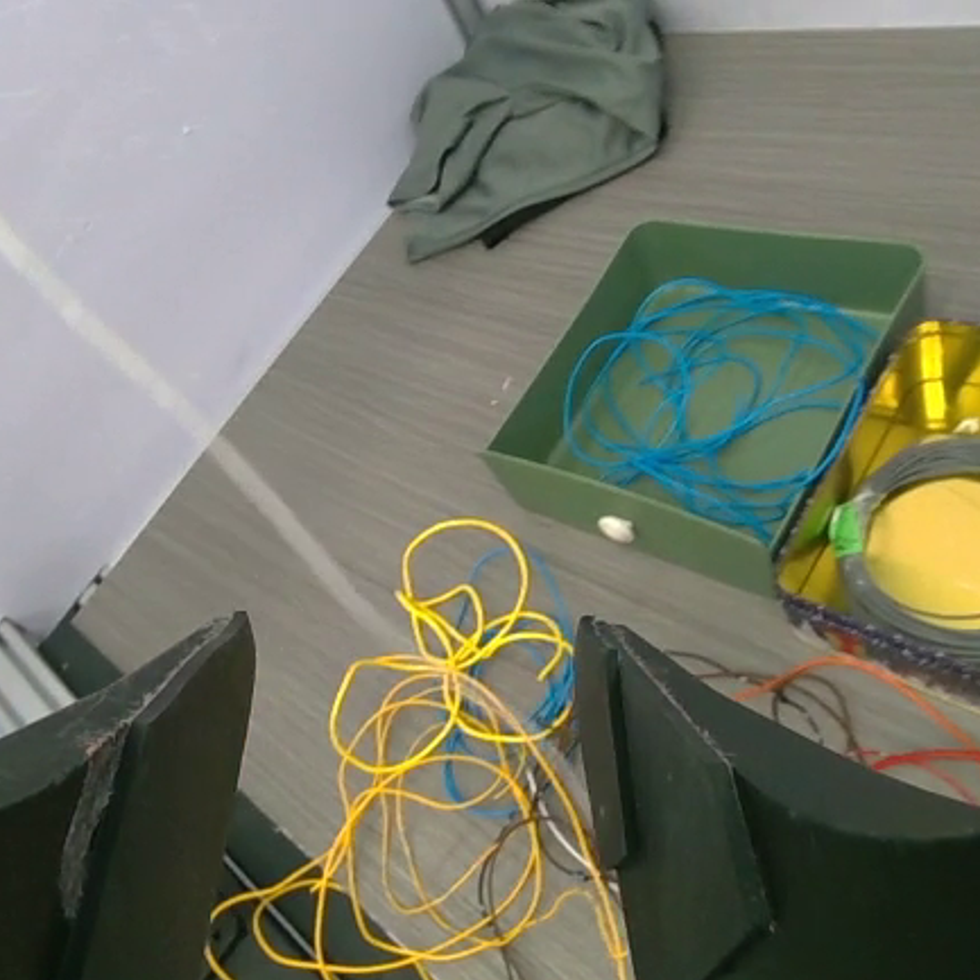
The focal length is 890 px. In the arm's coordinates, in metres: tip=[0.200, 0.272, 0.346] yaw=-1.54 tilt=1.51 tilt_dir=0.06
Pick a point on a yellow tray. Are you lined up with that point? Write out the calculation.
Yellow tray: at (958, 544)
Spot straight below the gripper: (775, 966)
Gap right in the picture: about 0.127 m
Gap up in the picture: about 0.177 m
Picture right, in the arm's axes = (cos(yaw), sin(yaw)) = (cos(-1.54), sin(-1.54)) = (0.031, -1.000)
Picture up, in the arm's axes = (-sin(yaw), cos(yaw)) = (1.000, 0.031)
Move = gap right * picture right + gap up * picture up = 0.127 * (0.031, -1.000) + 0.177 * (1.000, 0.031) = (0.181, -0.122) m
Goal = tip + move = (0.200, 0.272) + (0.181, -0.122) = (0.381, 0.150) m
Distance to move = sqrt(0.181^2 + (-0.122)^2) = 0.218 m
Lined up (within 0.02 m)? 0.218 >= 0.02, so no
